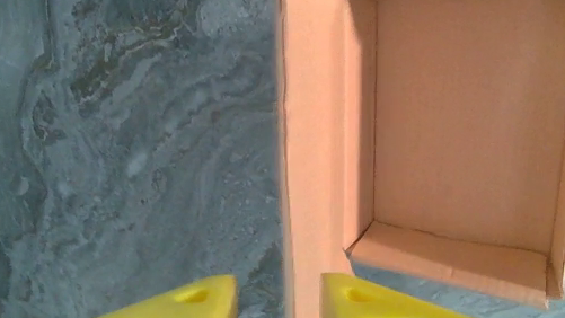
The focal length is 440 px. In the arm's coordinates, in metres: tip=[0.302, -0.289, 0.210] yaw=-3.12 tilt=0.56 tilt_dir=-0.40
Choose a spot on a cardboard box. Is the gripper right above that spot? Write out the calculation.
Cardboard box: at (437, 93)
Spot straight below the gripper: (442, 130)
Offset right in the image: about -0.005 m
Offset up in the image: about 0.021 m
Image right, in the arm's axes = (cos(yaw), sin(yaw)) = (cos(-3.12), sin(-3.12)) = (-1.000, -0.022)
Image up, in the arm's axes = (-sin(yaw), cos(yaw)) = (0.022, -1.000)
Move = offset right * image right + offset up * image up = -0.005 * (-1.000, -0.022) + 0.021 * (0.022, -1.000) = (0.005, -0.021) m
Target = tip + move = (0.302, -0.289) + (0.005, -0.021) = (0.307, -0.310) m
Distance to move = sqrt(0.005^2 + (-0.021)^2) = 0.022 m
Lined up (within 0.02 m)? 0.022 >= 0.02, so no
